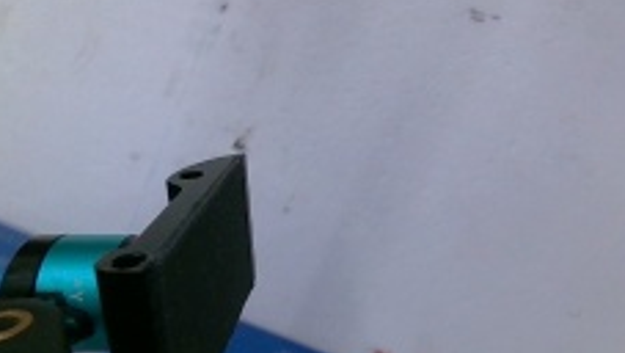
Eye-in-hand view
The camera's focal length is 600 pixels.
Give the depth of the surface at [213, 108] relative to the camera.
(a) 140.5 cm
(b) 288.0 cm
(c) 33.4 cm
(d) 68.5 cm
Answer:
c
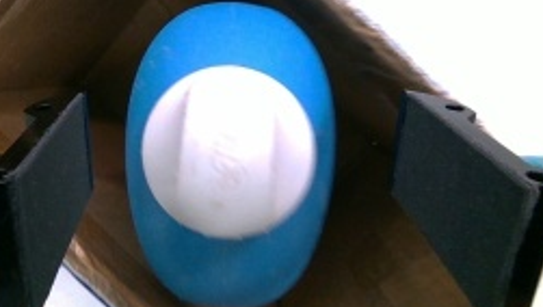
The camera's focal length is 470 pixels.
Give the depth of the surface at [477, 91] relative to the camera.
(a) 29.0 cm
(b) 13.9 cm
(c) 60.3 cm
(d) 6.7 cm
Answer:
a
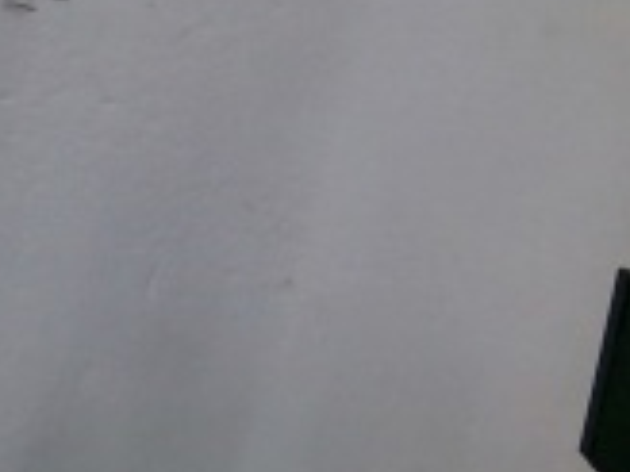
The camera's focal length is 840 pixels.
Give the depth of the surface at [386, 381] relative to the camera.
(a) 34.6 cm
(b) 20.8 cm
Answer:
b
